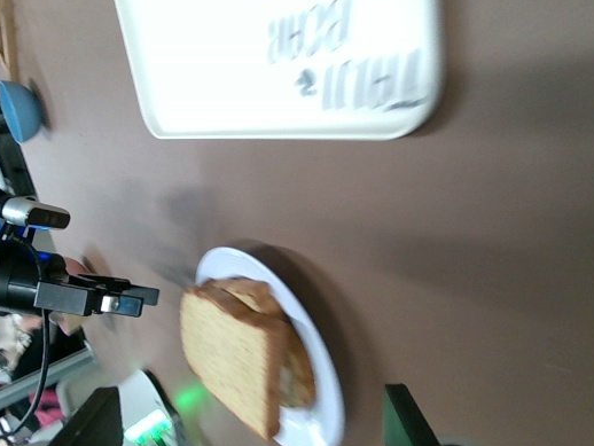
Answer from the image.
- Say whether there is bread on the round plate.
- Yes, there is bread on the plate.
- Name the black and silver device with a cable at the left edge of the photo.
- A robot arm with a gripper
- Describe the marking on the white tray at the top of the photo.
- Raised lettering
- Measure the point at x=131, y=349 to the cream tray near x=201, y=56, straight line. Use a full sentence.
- As the crow flies, the point at x=131, y=349 to the cream tray near x=201, y=56 is 0.807 metres.
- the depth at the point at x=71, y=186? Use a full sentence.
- The point at x=71, y=186 sits 0.949 metres from the camera.
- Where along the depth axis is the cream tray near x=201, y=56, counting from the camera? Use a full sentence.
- The scene depth at the cream tray near x=201, y=56 is 0.402 metres.
